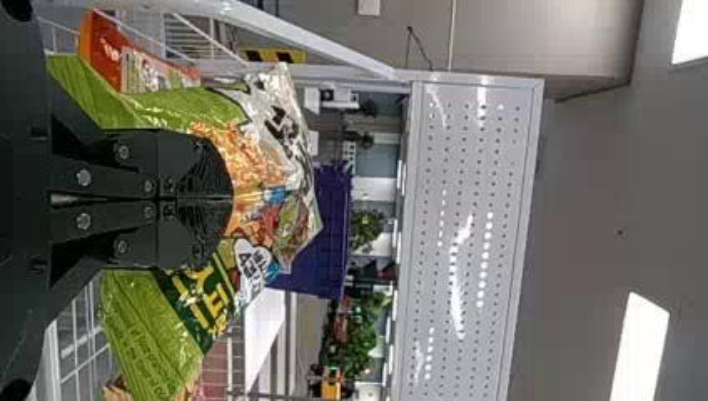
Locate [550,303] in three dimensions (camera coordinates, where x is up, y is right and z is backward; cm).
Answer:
(-80.2, 150.9, -276.5)

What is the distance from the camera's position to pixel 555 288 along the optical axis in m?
2.72

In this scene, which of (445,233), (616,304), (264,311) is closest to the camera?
(445,233)

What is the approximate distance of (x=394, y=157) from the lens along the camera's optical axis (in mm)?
10576

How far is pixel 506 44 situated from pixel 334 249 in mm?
1587

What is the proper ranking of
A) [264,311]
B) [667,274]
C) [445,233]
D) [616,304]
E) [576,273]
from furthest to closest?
[576,273] → [616,304] → [667,274] → [264,311] → [445,233]

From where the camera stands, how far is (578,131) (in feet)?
8.38

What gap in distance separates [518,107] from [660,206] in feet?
5.95

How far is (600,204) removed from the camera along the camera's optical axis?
2263 mm

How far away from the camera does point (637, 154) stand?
197.9cm

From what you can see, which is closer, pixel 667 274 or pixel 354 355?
pixel 667 274

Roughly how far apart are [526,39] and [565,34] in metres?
0.22

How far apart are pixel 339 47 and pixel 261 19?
0.12 m

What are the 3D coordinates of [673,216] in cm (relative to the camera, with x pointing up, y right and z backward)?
(-8.3, 152.6, -171.0)

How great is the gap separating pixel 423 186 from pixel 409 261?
117 mm

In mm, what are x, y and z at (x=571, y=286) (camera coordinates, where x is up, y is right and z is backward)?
(-608, 1511, -2491)

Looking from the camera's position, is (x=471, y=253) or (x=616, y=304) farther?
(x=616, y=304)

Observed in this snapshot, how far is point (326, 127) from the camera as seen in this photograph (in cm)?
970.2

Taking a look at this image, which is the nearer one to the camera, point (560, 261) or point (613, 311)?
point (613, 311)

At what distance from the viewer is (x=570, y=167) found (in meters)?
2.63

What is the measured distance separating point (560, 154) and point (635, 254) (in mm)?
1072

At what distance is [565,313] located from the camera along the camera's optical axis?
2547 millimetres

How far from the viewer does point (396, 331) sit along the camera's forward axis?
1.870 ft
